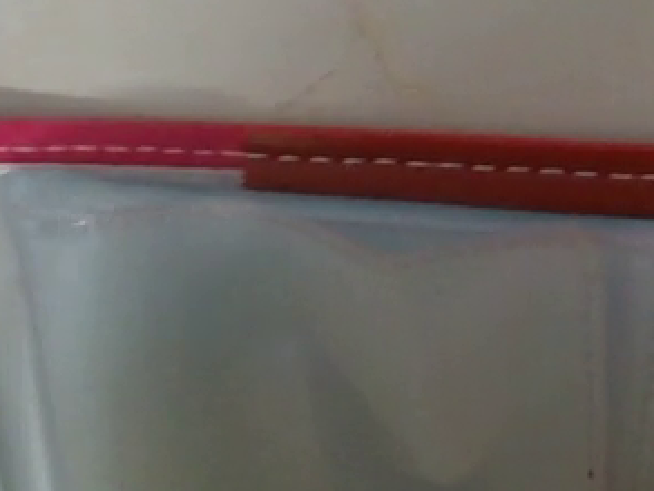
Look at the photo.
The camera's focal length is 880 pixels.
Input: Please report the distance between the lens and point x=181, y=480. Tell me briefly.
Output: Maybe 9.6 centimeters.
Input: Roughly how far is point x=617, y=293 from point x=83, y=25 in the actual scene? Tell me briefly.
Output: They're about 5.7 centimeters apart.
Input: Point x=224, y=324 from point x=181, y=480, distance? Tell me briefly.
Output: roughly 1.9 centimeters
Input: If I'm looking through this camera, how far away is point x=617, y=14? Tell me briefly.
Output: Close to 7.6 centimeters.
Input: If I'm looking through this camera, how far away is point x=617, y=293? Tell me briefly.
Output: I'd estimate 7.9 centimeters.
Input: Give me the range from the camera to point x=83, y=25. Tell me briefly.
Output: 8.8 centimeters, roughly.
